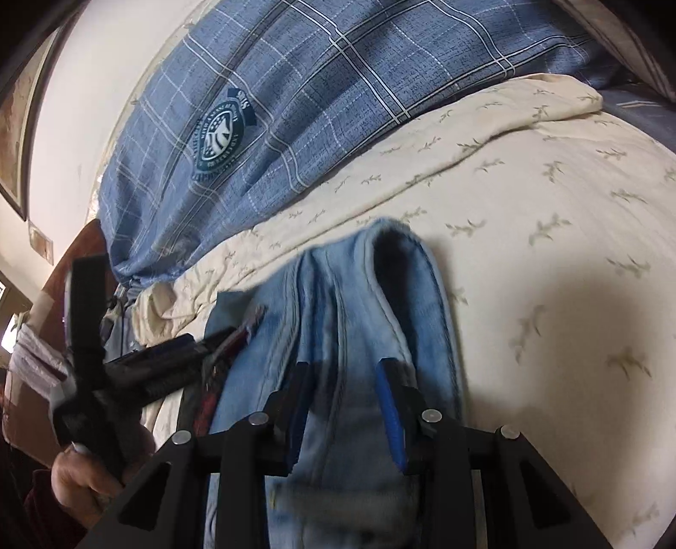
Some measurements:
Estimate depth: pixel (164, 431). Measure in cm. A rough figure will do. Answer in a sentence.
The camera is 27 cm from pixel (164, 431).

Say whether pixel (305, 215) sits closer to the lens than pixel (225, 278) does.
yes

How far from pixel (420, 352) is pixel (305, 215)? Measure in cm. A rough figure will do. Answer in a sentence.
That's roughly 23 cm.

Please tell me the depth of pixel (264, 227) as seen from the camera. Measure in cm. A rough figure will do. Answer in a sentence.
I'd say 37 cm.

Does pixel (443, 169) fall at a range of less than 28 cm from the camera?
yes

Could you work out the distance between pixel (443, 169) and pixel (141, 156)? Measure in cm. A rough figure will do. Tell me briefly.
About 55 cm, straight-line.

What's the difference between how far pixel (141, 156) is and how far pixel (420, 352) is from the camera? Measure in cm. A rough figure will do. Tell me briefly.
By about 27 cm.

